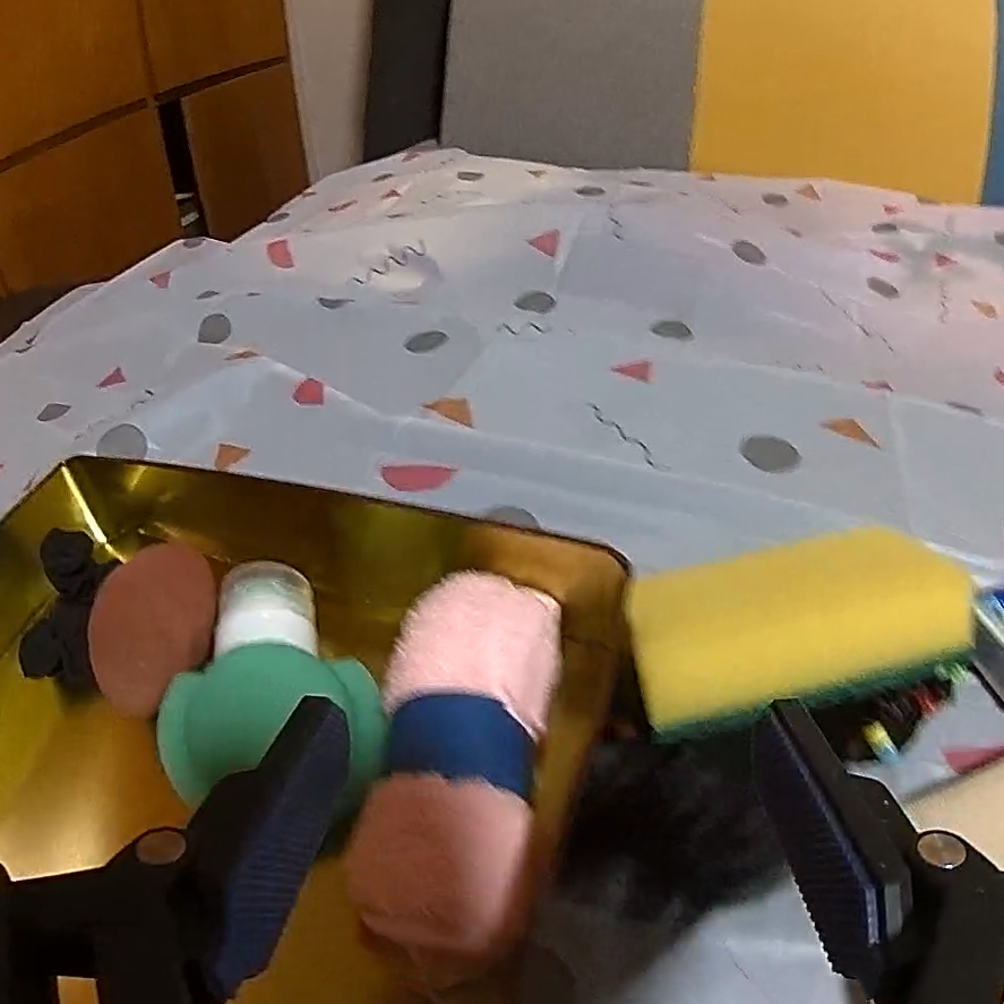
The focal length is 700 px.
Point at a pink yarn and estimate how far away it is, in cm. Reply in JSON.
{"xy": [481, 632], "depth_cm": 21.2}
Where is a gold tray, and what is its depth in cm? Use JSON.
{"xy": [73, 790], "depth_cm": 20.5}
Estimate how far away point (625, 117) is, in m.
0.808
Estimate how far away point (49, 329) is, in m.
0.510
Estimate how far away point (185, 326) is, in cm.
47.7
